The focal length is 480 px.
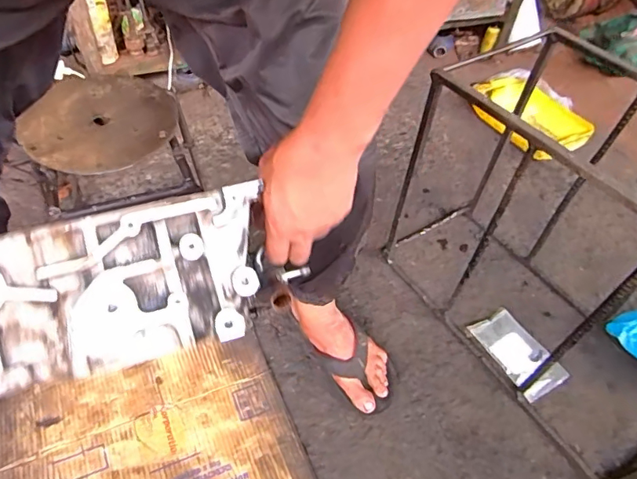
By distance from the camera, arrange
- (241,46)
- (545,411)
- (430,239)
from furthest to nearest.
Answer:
1. (430,239)
2. (545,411)
3. (241,46)

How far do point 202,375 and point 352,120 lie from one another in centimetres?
56.9

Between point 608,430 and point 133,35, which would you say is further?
point 133,35

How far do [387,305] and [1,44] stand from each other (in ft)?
2.37

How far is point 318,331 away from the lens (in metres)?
0.79

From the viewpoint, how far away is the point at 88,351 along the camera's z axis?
0.35 meters

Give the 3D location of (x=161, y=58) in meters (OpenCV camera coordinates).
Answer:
(-0.387, -0.445, 1.156)

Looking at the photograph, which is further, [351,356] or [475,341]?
[475,341]

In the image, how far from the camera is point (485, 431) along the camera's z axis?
788 mm

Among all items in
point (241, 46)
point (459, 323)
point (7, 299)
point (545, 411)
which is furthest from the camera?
point (459, 323)

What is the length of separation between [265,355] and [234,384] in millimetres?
75

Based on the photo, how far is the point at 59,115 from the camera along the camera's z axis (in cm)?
70.1

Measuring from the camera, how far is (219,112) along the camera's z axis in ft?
4.12

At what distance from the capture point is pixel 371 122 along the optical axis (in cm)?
36.3

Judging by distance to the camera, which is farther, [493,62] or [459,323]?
[493,62]

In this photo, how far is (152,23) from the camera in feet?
3.80

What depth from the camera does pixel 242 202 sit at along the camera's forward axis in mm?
393

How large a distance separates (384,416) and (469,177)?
63.0 cm

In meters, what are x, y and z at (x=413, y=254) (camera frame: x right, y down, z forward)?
(0.191, 0.030, 1.010)

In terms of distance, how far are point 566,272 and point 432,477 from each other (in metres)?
0.53

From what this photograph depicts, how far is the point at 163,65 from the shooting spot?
1165 millimetres

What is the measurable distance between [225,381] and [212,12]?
561 millimetres

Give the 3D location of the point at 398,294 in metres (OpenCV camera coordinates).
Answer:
(0.151, 0.106, 0.942)
